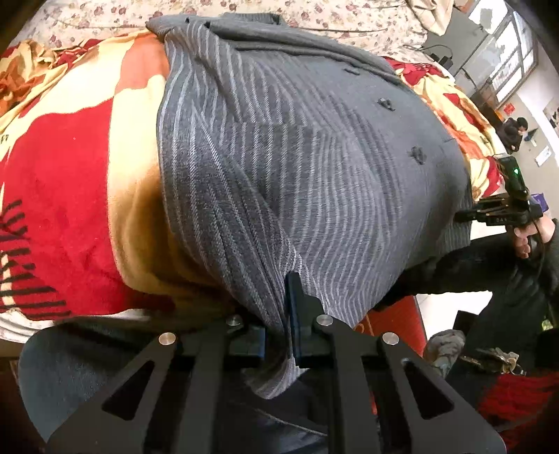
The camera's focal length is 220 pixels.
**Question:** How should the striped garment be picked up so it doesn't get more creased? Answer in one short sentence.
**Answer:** Lift it gently by the shoulders and let it hang straight.

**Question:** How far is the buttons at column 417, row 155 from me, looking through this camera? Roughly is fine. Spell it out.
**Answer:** seventeen centimetres

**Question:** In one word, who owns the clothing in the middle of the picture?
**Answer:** Unknown

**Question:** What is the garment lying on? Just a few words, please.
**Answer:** A colourful red, yellow and orange fabric

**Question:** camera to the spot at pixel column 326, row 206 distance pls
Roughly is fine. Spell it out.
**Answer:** eleven centimetres

